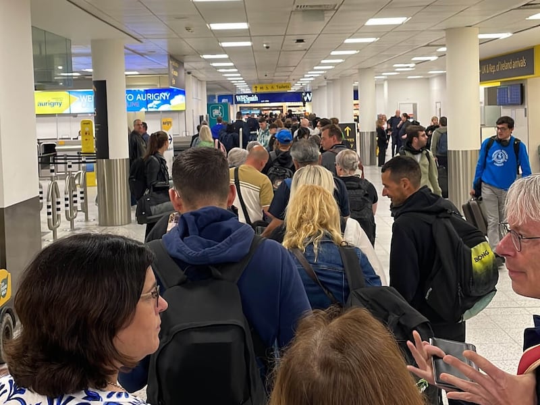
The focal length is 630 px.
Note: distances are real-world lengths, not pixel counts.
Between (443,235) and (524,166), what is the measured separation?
4666 millimetres

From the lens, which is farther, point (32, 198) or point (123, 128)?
point (123, 128)

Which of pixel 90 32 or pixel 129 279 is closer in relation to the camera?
pixel 129 279

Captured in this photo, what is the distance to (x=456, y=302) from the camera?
3.04m

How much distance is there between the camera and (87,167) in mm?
19469

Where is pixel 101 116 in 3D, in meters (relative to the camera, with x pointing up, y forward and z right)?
(1.49, 10.87, -2.92)

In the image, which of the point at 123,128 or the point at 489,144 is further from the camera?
the point at 123,128

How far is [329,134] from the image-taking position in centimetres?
702

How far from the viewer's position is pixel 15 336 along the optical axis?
4.50 feet

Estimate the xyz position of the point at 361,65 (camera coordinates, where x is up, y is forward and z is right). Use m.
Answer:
(4.19, 19.17, 2.80)

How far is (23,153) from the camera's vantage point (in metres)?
5.61

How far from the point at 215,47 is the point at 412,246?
10815mm

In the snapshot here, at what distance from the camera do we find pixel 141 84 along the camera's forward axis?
22844 millimetres

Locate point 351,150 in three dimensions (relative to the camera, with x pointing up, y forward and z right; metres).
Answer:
(0.42, 5.11, 0.66)

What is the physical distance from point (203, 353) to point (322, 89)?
3446cm

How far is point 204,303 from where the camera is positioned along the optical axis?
1.92 m

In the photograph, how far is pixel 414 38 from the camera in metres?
12.5

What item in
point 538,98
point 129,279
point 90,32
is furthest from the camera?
point 538,98

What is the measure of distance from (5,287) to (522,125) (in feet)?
52.2

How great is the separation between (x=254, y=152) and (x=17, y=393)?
14.5ft

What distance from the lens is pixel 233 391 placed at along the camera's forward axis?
1866 millimetres

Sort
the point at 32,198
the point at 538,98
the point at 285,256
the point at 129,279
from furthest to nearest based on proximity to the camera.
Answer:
the point at 538,98 → the point at 32,198 → the point at 285,256 → the point at 129,279

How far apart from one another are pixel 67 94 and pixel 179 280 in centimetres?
1924
